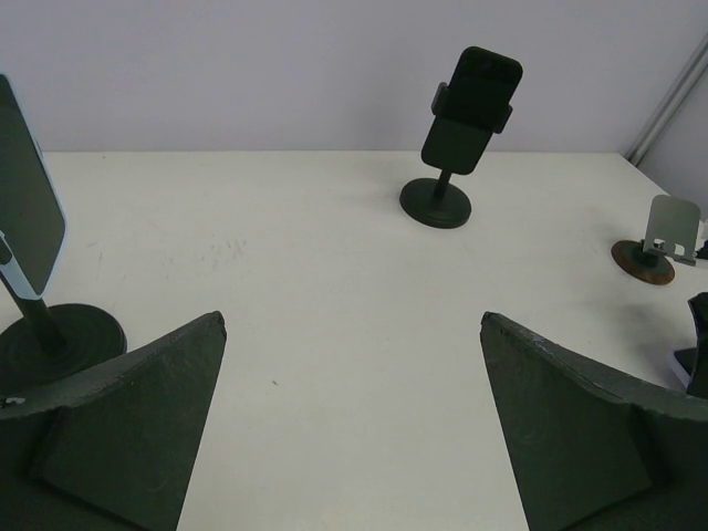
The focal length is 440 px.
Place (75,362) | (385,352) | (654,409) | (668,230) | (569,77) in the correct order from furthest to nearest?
(569,77) → (668,230) → (385,352) → (75,362) → (654,409)

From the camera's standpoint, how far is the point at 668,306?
1.984 ft

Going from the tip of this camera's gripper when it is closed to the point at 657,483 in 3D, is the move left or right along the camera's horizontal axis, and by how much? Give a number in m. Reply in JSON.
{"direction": "right", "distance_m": 0.046}

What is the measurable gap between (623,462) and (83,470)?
0.296ft

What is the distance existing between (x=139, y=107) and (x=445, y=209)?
47.0 cm

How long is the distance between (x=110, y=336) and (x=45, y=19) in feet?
1.329

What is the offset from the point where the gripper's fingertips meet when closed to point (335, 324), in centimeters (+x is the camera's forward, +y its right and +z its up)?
(34.1, -2.2, -4.1)

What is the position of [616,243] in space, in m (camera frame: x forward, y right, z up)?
(0.681, 0.412, 0.045)

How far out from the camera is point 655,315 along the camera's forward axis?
587 mm

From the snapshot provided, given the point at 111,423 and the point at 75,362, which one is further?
the point at 75,362

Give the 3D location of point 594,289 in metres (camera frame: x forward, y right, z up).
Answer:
(0.606, 0.335, -0.023)

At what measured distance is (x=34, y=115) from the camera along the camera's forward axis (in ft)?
1.944

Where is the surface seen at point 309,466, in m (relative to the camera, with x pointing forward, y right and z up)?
(0.379, -0.041, -0.170)

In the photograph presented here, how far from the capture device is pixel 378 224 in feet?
2.067

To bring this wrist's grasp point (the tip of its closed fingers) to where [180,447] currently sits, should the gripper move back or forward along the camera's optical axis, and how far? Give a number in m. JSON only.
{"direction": "back", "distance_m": 0.037}

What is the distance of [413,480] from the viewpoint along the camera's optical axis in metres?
0.383

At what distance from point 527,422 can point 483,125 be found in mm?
492

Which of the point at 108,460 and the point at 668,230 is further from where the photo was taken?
the point at 668,230

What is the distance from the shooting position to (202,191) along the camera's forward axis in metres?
0.619

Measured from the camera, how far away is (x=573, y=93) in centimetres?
79.8

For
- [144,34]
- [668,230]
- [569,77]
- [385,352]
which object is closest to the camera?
[385,352]

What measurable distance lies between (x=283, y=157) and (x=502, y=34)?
40.0 centimetres

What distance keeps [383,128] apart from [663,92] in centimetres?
58.1

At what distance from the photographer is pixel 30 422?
2.42 inches

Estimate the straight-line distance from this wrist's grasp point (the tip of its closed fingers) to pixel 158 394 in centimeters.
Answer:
6.7

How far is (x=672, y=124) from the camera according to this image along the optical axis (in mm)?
880

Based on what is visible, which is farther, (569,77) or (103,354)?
(569,77)
